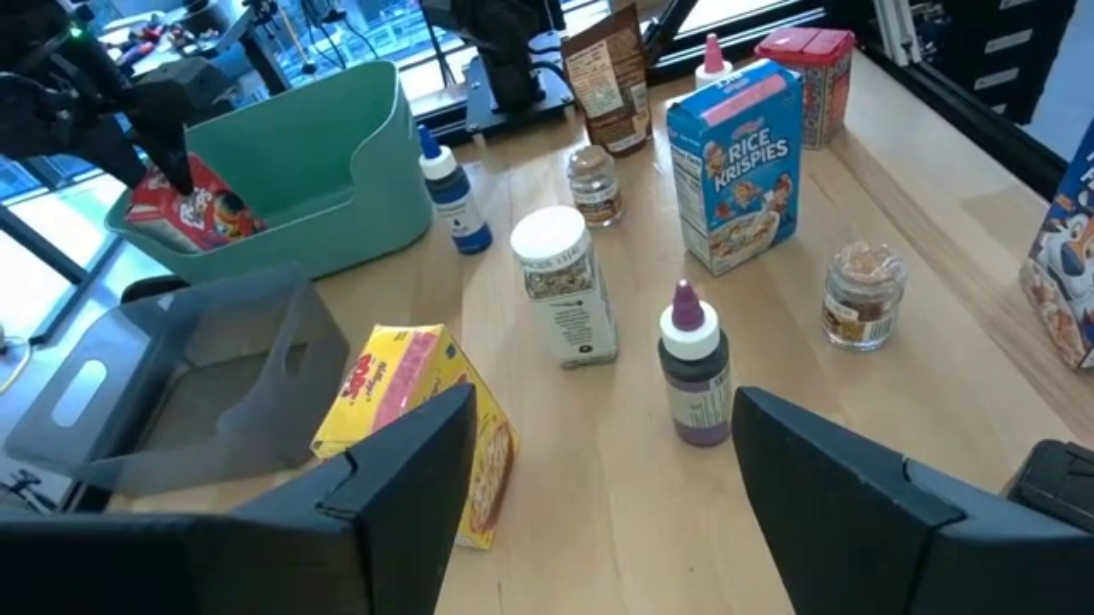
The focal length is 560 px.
Q1. Which image half, left or right, should the arm drop a lid in so it is on the other side from the part of the red box at (811, 50)?
A1. Left

Q2. Would shoving the red box at (811, 50) rightward bring it closer to the middle of the picture?
A2. No

